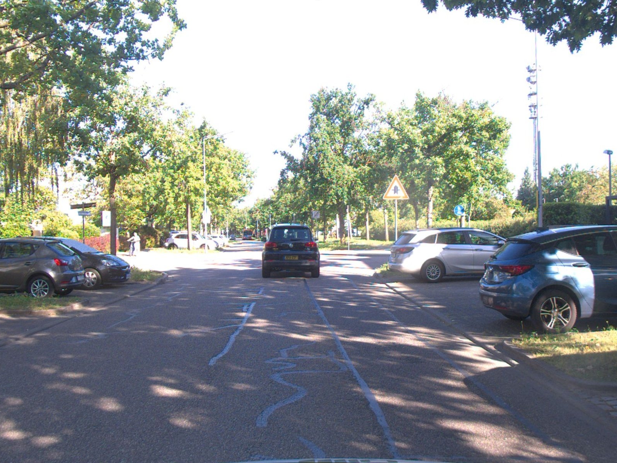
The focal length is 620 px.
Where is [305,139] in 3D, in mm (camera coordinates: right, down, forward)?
(-223, -6785, 47988)

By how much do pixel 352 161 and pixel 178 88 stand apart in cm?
2737

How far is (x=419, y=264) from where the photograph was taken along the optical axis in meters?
17.5

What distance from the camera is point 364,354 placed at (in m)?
7.78

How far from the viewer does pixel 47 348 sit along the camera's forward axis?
909 centimetres

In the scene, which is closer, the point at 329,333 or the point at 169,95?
the point at 329,333

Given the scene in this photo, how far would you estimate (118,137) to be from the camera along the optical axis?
22.7 meters

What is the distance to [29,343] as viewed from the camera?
966cm

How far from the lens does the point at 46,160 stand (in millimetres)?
26310

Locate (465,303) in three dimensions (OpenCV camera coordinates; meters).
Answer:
(3.20, 1.40, 12.70)

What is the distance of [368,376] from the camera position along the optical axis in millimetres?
6633

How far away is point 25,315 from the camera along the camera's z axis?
12.4 metres

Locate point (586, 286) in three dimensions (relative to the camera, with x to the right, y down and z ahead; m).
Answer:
(3.96, 0.74, 8.82)

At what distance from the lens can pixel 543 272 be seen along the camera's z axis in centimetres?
888

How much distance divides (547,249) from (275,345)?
13.6ft

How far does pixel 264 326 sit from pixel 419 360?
3.11m

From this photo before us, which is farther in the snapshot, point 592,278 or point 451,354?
point 592,278

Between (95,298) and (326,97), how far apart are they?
35.2 m

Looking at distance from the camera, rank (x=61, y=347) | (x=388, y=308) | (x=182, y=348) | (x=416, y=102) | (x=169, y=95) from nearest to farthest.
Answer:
(x=182, y=348) < (x=61, y=347) < (x=388, y=308) < (x=169, y=95) < (x=416, y=102)

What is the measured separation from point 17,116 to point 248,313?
1689cm

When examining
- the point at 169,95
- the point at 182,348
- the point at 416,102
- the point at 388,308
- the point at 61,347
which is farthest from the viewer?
the point at 416,102

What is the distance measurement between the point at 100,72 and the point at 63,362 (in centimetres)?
888

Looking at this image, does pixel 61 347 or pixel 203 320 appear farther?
pixel 203 320
